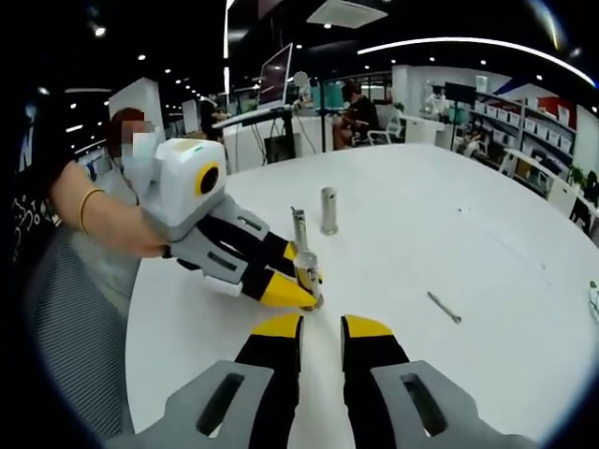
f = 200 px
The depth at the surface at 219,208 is 171mm.
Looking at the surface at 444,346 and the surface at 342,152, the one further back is the surface at 342,152.
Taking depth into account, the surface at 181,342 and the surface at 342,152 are 673mm apart.
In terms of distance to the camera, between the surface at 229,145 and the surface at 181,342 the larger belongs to the surface at 229,145.
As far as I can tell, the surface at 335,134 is 2044mm from the camera.
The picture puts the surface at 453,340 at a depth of 132mm.
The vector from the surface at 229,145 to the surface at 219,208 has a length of 1954mm.
